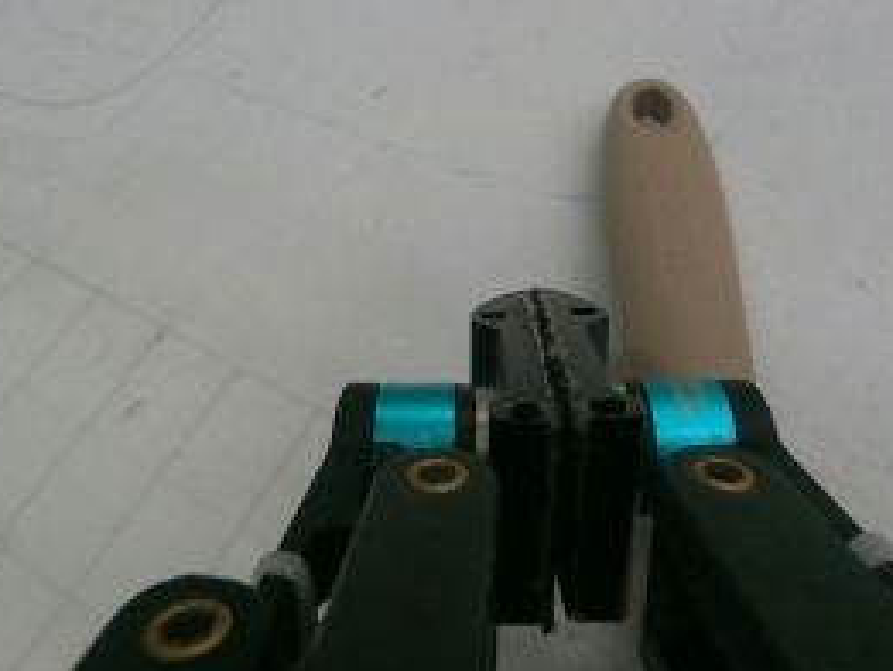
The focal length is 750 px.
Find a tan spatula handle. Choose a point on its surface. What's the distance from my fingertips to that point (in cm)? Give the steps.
Where the fingertips would meet: at (513, 370), depth ≈ 11.2 cm
Tan spatula handle: at (668, 234), depth ≈ 13.4 cm
Ahead = object depth - fingertip depth = 13.4 - 11.2 = 2.2 cm
Right of the fingertips ≈ 3.0 cm
Down from the fingertips ≈ -2.3 cm
Straight-line distance = sqrt(ahead^2 + right^2 + down^2) = sqrt(2.2^2 + 3.0^2 + (-2.3)^2) = 4.4 cm
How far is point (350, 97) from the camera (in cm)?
17.5
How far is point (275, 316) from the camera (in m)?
0.147
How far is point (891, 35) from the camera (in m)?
0.163
